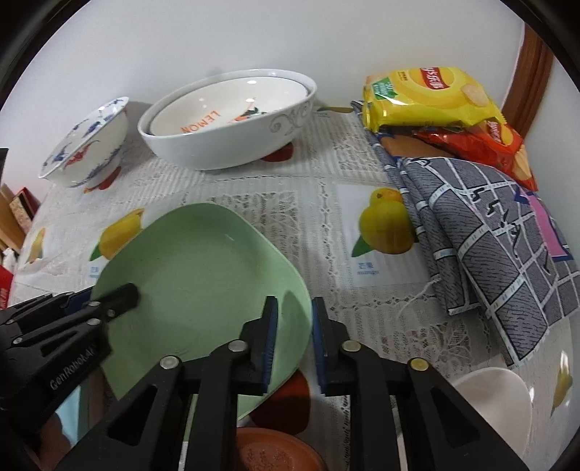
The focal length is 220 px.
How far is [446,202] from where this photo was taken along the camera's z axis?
0.429 ft

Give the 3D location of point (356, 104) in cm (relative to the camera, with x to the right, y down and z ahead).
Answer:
(9.4, -21.6, 28.0)

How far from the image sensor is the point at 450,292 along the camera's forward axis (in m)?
0.13

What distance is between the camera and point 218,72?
9.50 inches

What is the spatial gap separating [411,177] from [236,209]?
149 millimetres

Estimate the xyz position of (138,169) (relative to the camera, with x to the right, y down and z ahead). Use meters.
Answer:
(-0.206, -0.102, 0.230)

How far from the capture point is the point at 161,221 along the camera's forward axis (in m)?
0.15

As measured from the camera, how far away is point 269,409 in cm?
11.0

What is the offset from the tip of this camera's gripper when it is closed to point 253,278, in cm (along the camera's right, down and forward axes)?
(-3.0, -1.5, 2.3)

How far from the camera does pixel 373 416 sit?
0.04 metres

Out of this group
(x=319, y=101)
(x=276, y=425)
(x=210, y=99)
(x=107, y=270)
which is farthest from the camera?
(x=319, y=101)

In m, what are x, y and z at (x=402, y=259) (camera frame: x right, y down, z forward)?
(0.086, 0.010, 0.163)

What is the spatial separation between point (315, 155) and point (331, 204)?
0.07m

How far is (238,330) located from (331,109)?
0.32 m

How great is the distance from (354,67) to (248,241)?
30.8 cm

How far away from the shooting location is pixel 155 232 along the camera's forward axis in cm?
15.0

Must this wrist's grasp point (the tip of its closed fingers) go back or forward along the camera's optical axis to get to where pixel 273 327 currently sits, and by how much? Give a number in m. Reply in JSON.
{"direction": "back", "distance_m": 0.037}

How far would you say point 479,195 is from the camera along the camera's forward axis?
0.486 ft

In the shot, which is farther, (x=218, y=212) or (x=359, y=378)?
(x=218, y=212)

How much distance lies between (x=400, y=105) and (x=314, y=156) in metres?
0.12

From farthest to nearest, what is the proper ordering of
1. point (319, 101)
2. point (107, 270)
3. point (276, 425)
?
1. point (319, 101)
2. point (107, 270)
3. point (276, 425)

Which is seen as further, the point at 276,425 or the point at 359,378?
the point at 276,425

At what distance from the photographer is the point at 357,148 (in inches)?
9.27

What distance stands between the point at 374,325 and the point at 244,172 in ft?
0.59

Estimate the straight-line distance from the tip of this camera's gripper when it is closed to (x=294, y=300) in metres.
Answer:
0.005

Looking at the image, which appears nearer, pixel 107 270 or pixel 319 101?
pixel 107 270

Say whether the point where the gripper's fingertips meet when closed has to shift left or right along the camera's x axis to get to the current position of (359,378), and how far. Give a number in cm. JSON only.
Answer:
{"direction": "right", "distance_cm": 1.9}
